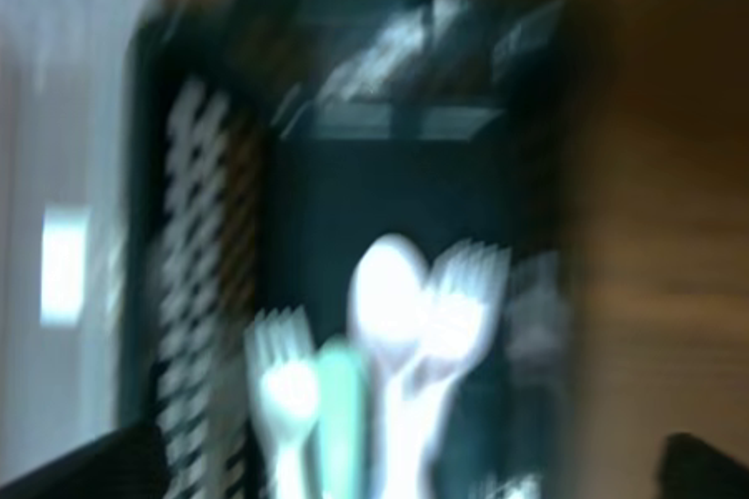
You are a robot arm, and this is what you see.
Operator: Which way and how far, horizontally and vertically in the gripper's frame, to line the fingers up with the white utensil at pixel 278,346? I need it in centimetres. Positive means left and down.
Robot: (5.8, 5.6)
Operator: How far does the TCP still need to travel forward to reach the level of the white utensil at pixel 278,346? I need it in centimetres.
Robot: 12.8
